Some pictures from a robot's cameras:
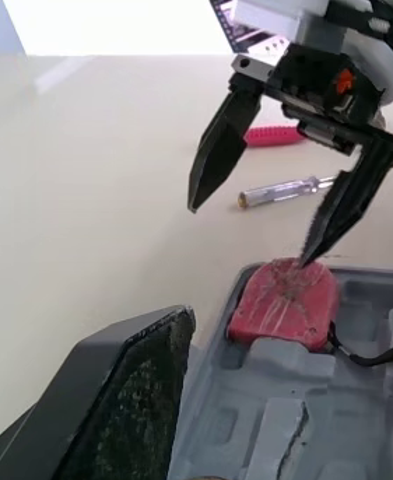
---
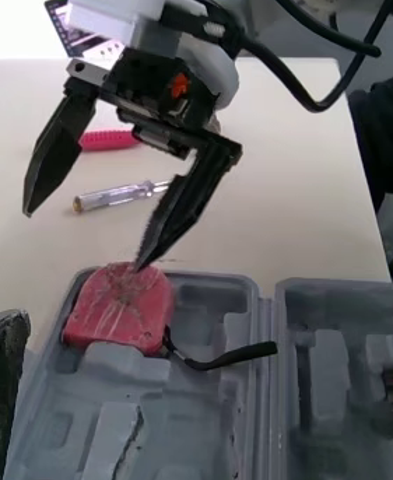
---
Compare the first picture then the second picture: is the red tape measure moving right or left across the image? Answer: left
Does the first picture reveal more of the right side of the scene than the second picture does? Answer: no
